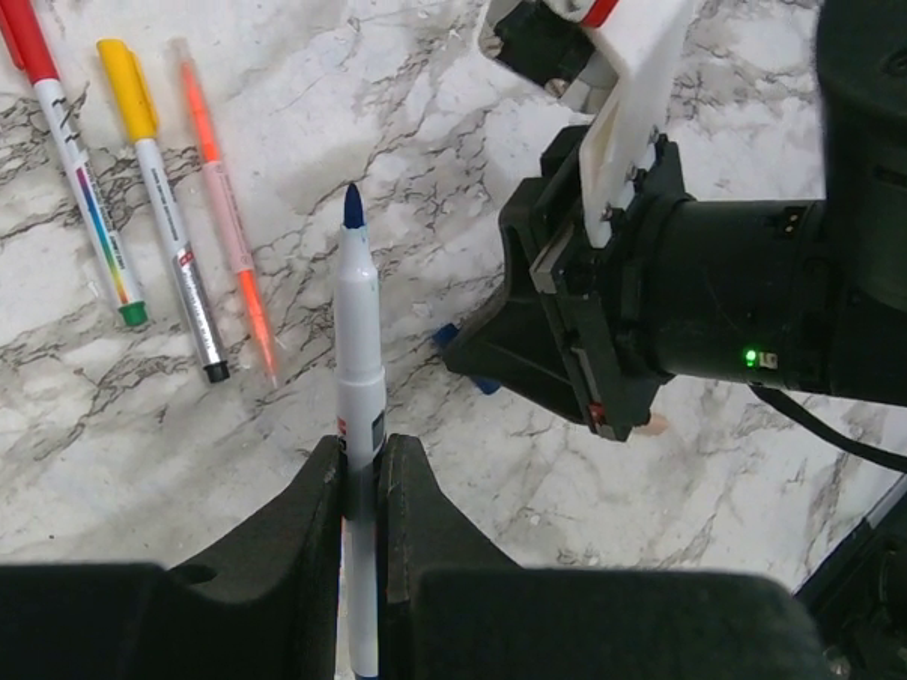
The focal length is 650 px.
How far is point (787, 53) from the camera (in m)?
0.470
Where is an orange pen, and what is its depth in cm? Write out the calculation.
Position in the image: (214, 169)
Endpoints: (176, 40), (275, 385)
Apparent size = √((275 − 176)² + (385 − 40)²) = 359 px
Physical size ≈ 15.7 cm
Depth = focal length × physical size / apparent size = 650 × 15.7 / 359 = 28.4 cm
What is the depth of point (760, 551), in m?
0.409
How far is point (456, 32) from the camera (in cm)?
34.7
